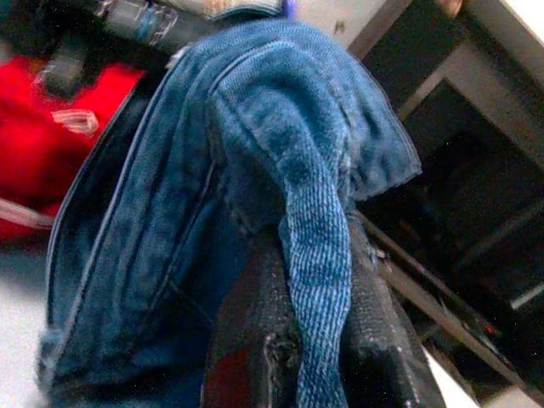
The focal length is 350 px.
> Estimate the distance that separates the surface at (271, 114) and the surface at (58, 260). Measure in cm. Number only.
14.8
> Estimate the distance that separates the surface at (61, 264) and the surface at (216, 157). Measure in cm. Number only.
11.9
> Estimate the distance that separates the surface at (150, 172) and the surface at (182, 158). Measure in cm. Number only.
1.6
